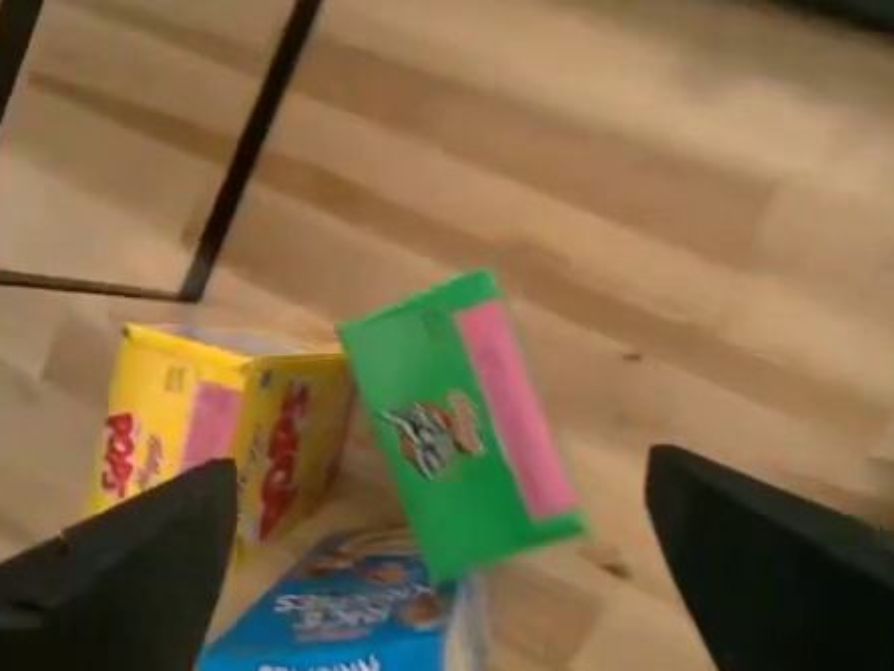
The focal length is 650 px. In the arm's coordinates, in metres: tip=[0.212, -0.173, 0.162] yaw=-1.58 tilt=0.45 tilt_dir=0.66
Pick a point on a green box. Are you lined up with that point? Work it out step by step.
Green box: pixel (457, 420)
Spot straight below the gripper: (483, 434)
Offset right in the image ≈ -0.007 m
Offset up in the image ≈ 0.003 m
Image right, in the arm's axes = (cos(yaw), sin(yaw)) = (cos(-1.58), sin(-1.58)) = (-0.009, -1.000)
Image up, in the arm's axes = (-sin(yaw), cos(yaw)) = (1.000, -0.009)
Move = offset right × image right + offset up × image up = -0.007 × (-0.009, -1.000) + 0.003 × (1.000, -0.009) = (0.003, 0.007) m
Target = tip + move = (0.212, -0.173) + (0.003, 0.007) = (0.215, -0.166) m
Distance to move = √(0.003² + 0.007²) = 0.008 m
Lined up (within 0.02 m)? 0.008 < 0.02, so yes
